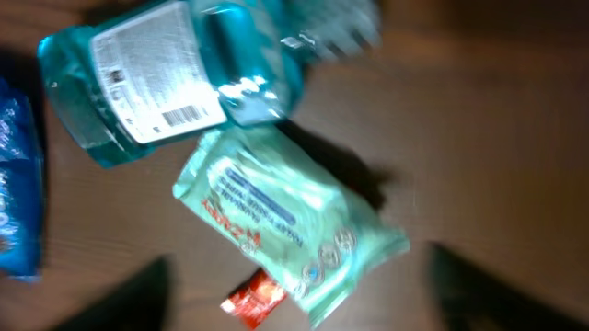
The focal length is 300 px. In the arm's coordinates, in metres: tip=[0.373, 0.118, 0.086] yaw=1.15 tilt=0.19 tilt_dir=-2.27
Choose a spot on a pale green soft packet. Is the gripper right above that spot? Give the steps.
Pale green soft packet: at (252, 185)
Going straight down, the gripper lands at: (318, 178)
Gap right in the picture ≈ -0.037 m
Gap up in the picture ≈ -0.006 m
Picture right, in the arm's axes = (cos(yaw), sin(yaw)) = (cos(1.15), sin(1.15)) = (0.408, 0.913)
Picture up, in the arm's axes = (-sin(yaw), cos(yaw)) = (-0.913, 0.408)
Move = gap right × picture right + gap up × picture up = -0.037 × (0.408, 0.913) + (-0.006) × (-0.913, 0.408) = (-0.010, -0.036) m
New position = tip + move = (0.373, 0.118) + (-0.010, -0.036) = (0.363, 0.082) m
Length of the move = √((-0.010)² + (-0.036)²) = 0.037 m
Lined up (within 0.02 m)? 0.037 ≥ 0.02, so no
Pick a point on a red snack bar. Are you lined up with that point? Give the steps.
Red snack bar: at (250, 303)
Going straight down, the gripper lands at: (318, 178)
Gap right in the picture ≈ -0.050 m
Gap up in the picture ≈ -0.119 m
Picture right, in the arm's axes = (cos(yaw), sin(yaw)) = (cos(1.15), sin(1.15)) = (0.408, 0.913)
Picture up, in the arm's axes = (-sin(yaw), cos(yaw)) = (-0.913, 0.408)
Move = gap right × picture right + gap up × picture up = -0.050 × (0.408, 0.913) + (-0.119) × (-0.913, 0.408) = (0.088, -0.094) m
New position = tip + move = (0.373, 0.118) + (0.088, -0.094) = (0.461, 0.024) m
Length of the move = √(0.088² + (-0.094)²) = 0.129 m
Lined up (within 0.02 m)? 0.129 ≥ 0.02, so no
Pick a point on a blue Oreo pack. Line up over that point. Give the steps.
Blue Oreo pack: at (21, 154)
Going straight down, the gripper lands at: (318, 178)
Gap right in the picture ≈ -0.206 m
Gap up in the picture ≈ -0.002 m
Picture right, in the arm's axes = (cos(yaw), sin(yaw)) = (cos(1.15), sin(1.15)) = (0.408, 0.913)
Picture up, in the arm's axes = (-sin(yaw), cos(yaw)) = (-0.913, 0.408)
Move = gap right × picture right + gap up × picture up = -0.206 × (0.408, 0.913) + (-0.002) × (-0.913, 0.408) = (-0.082, -0.189) m
New position = tip + move = (0.373, 0.118) + (-0.082, -0.189) = (0.291, -0.071) m
Length of the move = √((-0.082)² + (-0.189)²) = 0.206 m
Lined up before moving (within 0.02 m)? 0.206 ≥ 0.02, so no
